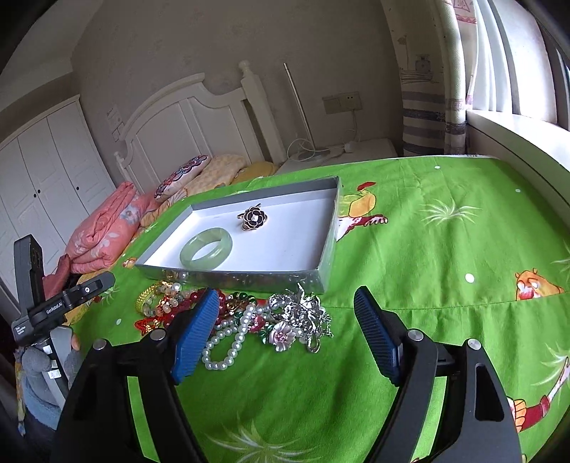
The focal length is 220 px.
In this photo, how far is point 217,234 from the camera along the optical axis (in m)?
0.300

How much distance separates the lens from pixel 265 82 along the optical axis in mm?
885

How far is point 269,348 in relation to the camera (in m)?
0.156

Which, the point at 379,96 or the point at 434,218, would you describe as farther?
the point at 379,96

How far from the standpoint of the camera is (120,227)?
94.8 centimetres

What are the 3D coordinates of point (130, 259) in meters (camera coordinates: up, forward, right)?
(-0.053, 0.383, -0.335)

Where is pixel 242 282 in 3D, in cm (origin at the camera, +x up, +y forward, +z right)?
(-4.6, 20.6, -4.2)

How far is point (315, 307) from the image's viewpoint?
6.41 inches

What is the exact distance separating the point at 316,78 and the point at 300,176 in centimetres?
74.2

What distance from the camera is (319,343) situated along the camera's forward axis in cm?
14.6

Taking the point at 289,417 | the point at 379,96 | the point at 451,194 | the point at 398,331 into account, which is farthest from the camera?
the point at 379,96

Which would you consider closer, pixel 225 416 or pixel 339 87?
pixel 225 416

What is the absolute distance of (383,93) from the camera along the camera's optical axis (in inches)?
30.12

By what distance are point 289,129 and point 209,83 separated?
1.762 feet

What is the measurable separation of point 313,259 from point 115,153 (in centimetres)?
215.6

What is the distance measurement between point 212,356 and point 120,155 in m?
2.159

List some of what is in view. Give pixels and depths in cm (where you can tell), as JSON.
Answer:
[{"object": "pearl string", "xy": [228, 341]}, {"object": "box", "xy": [321, 263], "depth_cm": 17.0}, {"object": "jade bangle", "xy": [206, 248]}, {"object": "flower ring", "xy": [253, 217]}, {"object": "green cloth", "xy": [427, 249], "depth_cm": 17.6}]

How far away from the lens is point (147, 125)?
1169 mm
